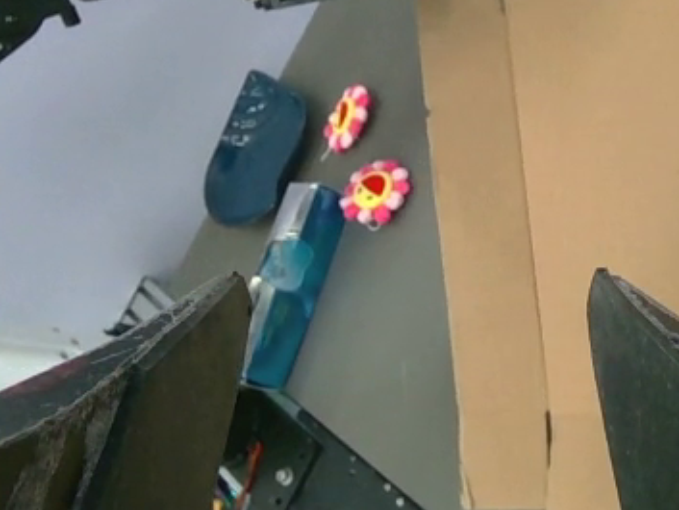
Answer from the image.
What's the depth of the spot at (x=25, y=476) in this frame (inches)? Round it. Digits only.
3
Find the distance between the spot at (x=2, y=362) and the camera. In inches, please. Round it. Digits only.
22
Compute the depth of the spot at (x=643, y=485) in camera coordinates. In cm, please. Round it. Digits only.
11
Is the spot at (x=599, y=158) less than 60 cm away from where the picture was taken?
Yes
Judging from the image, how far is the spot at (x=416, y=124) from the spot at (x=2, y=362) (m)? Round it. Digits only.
0.38
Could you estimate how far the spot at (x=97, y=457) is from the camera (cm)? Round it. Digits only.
9
